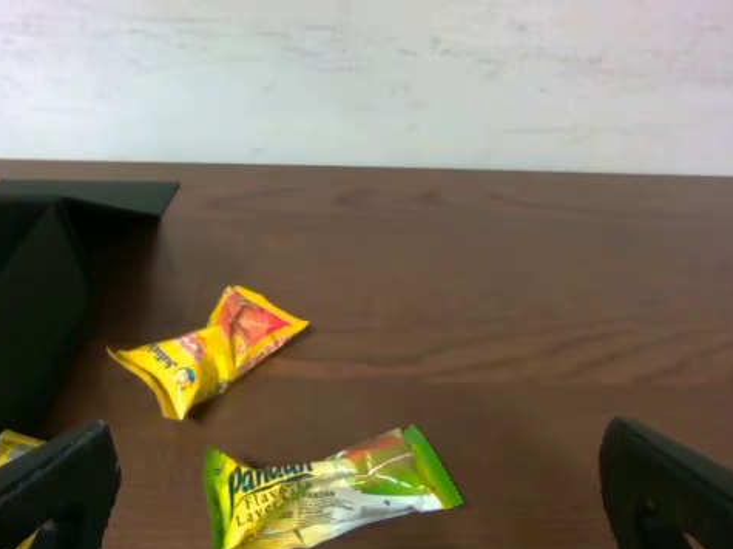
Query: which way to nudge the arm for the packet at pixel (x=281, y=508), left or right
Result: That's left.
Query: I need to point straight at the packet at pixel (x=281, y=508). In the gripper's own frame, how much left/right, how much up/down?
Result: It's 3.2 centimetres left and 12.0 centimetres down.
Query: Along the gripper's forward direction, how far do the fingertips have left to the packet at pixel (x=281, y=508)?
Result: Something like 9.1 centimetres.
